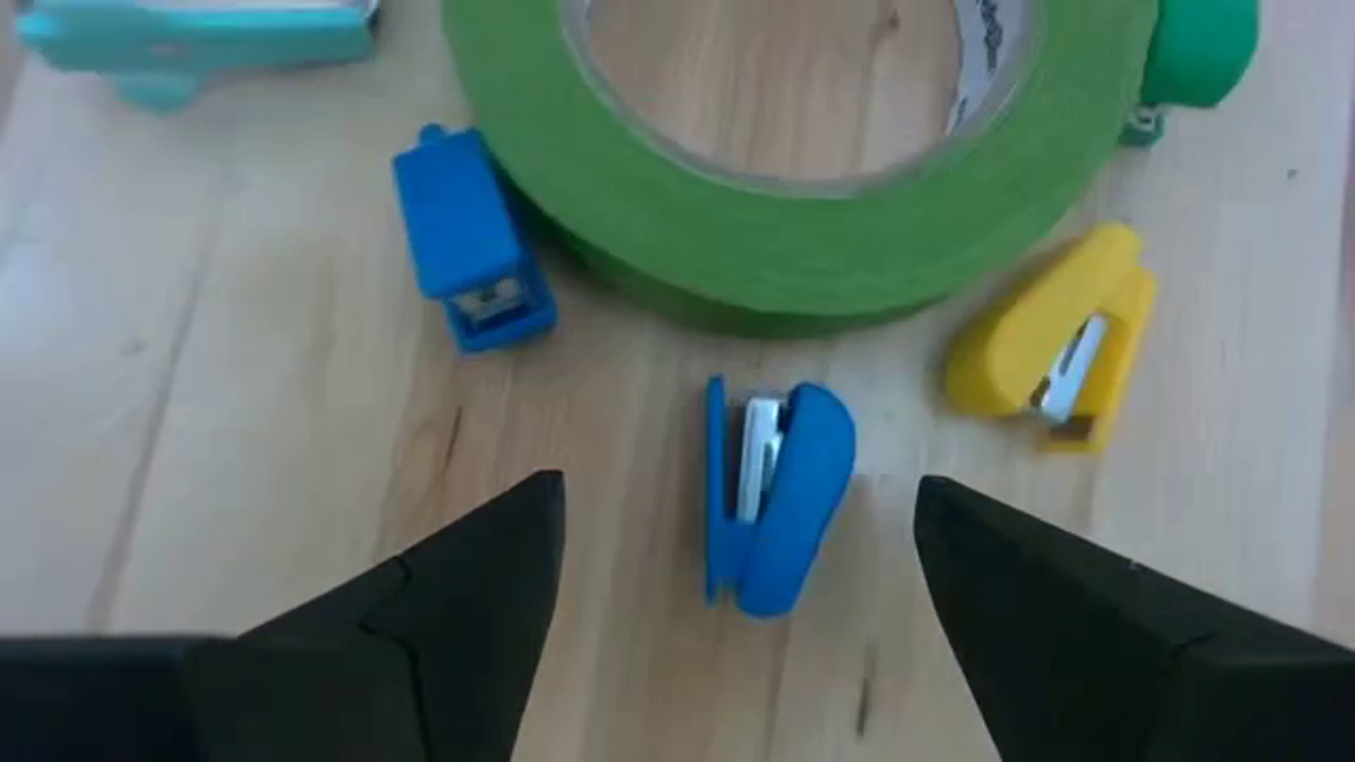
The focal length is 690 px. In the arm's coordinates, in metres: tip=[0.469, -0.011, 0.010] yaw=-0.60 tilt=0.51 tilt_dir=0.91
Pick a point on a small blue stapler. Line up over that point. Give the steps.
Small blue stapler: pixel (475, 240)
Where the gripper would land: (746, 502)
Error right in the image ~ -0.043 m
Error up in the image ~ 0.041 m
Image right, in the arm's axes = (cos(yaw), sin(yaw)) = (cos(-0.60), sin(-0.60)) = (0.825, -0.565)
Image up, in the arm's axes = (-sin(yaw), cos(yaw)) = (0.565, 0.825)
Move = error right * image right + error up * image up = -0.043 * (0.825, -0.565) + 0.041 * (0.565, 0.825) = (-0.012, 0.058) m
Target = tip + move = (0.469, -0.011) + (-0.012, 0.058) = (0.457, 0.047) m
Length of the move = sqrt((-0.012)**2 + 0.058**2) = 0.059 m
Lined up to begin with (within 0.02 m)? 0.059 >= 0.02, so no
